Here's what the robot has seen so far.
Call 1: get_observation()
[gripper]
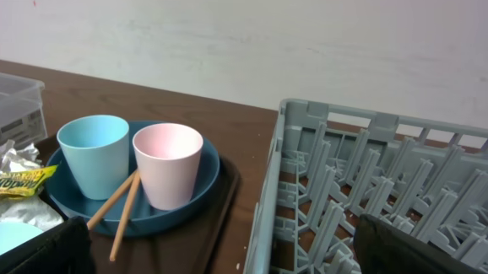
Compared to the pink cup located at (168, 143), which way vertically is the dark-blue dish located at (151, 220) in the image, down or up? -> down
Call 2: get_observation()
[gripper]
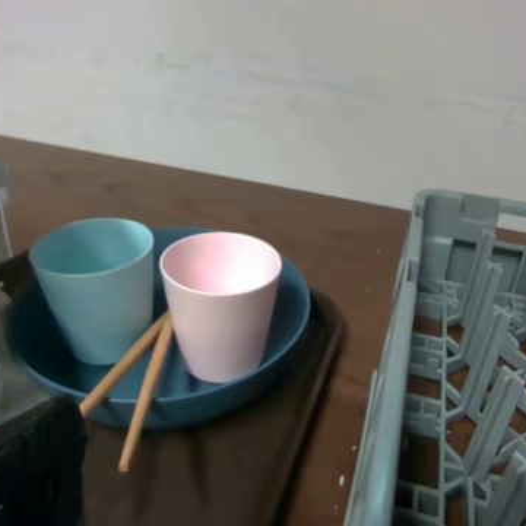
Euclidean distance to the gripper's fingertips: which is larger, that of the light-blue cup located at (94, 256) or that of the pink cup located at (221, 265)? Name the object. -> the light-blue cup
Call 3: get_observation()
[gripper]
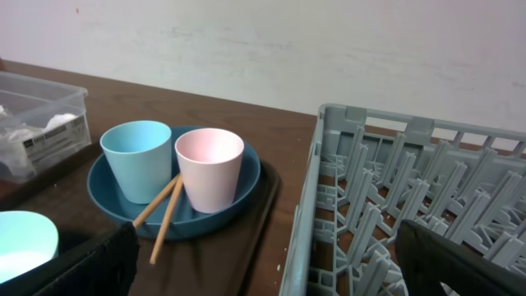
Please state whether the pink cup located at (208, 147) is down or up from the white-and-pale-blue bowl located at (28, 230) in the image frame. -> up
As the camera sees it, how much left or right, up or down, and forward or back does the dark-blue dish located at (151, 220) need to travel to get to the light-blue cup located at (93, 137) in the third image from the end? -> left 8.7 cm, up 8.1 cm and forward 6.7 cm
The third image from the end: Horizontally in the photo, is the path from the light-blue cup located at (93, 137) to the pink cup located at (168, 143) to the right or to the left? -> right
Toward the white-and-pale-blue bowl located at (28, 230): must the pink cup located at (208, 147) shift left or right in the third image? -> left
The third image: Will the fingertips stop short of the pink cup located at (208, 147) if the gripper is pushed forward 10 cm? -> yep
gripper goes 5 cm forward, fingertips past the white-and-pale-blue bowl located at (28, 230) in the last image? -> nope
